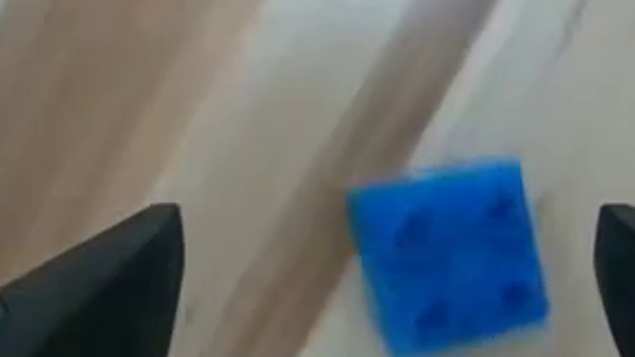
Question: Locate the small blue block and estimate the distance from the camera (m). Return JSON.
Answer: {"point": [448, 254], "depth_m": 0.135}

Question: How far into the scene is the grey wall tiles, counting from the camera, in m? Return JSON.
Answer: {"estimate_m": null}

